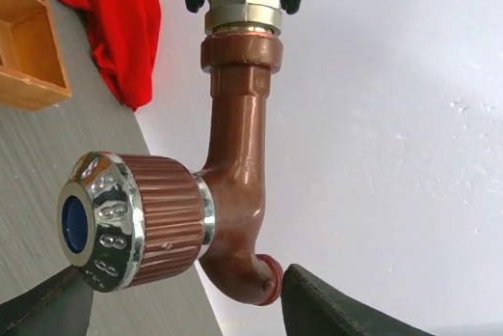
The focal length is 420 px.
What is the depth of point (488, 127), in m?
0.59
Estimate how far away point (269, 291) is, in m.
0.15
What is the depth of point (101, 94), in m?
0.56
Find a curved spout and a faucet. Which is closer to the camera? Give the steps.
Curved spout: at (241, 55), depth ~ 13.3 cm
Faucet: at (153, 216), depth ~ 10.9 cm
Compare the depths: 10.9 < 13.3
Closer to the camera: faucet
